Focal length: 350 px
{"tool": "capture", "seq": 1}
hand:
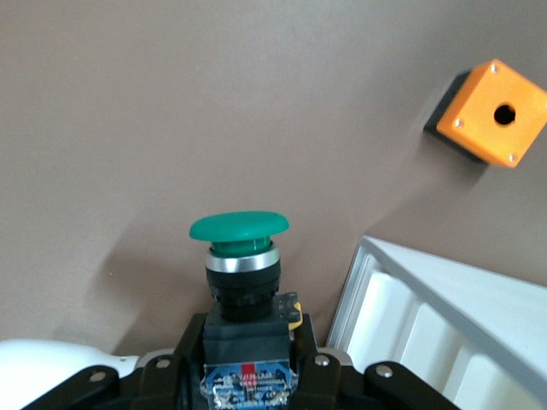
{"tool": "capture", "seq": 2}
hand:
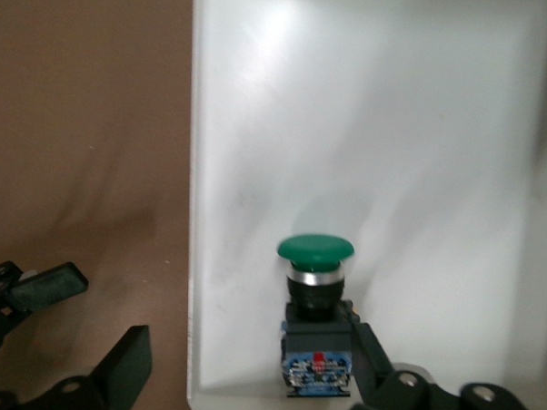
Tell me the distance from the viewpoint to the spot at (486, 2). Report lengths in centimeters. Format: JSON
{"value_cm": 19.5}
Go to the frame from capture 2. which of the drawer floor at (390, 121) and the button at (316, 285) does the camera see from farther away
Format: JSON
{"value": "drawer floor"}
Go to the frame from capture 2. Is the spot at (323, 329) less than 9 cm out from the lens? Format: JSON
{"value": false}
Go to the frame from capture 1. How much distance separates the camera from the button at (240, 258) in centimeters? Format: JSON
{"value_cm": 13.5}
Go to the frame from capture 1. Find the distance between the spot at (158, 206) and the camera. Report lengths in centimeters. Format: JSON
{"value_cm": 39.9}
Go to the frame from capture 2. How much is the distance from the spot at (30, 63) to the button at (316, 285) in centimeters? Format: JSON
{"value_cm": 26.9}
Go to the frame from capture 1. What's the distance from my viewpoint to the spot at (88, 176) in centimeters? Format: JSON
{"value_cm": 39.0}
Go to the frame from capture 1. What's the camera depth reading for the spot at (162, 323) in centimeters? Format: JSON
{"value_cm": 42.1}
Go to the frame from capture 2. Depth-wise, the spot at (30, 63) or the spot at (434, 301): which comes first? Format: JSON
{"value": "spot at (434, 301)"}
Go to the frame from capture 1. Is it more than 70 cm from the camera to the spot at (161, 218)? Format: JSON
{"value": false}
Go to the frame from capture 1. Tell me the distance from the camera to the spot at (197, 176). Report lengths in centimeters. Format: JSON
{"value_cm": 39.4}
